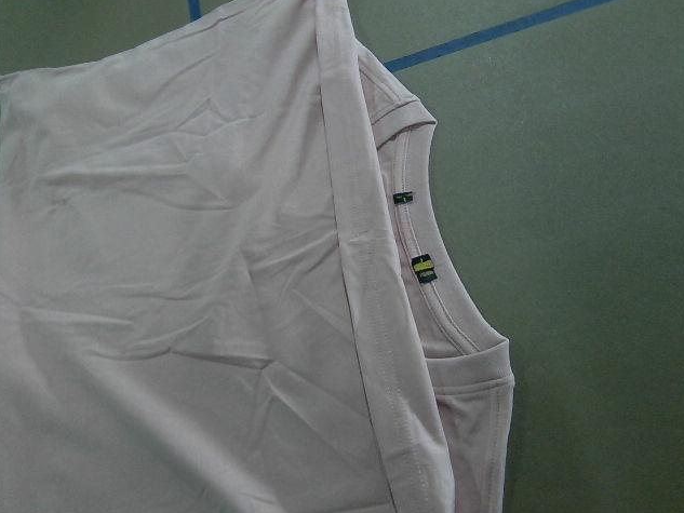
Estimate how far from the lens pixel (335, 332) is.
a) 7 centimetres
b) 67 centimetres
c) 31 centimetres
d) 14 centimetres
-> c
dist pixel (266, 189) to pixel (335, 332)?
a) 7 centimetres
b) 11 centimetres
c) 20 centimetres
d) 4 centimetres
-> b
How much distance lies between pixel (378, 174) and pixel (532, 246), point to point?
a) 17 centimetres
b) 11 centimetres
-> b
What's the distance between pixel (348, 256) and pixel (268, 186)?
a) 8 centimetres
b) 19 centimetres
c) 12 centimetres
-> a
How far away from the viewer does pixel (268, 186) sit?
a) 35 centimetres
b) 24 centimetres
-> a
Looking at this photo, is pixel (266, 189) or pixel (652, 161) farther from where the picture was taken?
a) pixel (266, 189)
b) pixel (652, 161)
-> a
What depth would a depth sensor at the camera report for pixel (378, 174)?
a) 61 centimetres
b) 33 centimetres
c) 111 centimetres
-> b
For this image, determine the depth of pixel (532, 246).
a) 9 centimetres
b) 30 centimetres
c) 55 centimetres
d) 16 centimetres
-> b
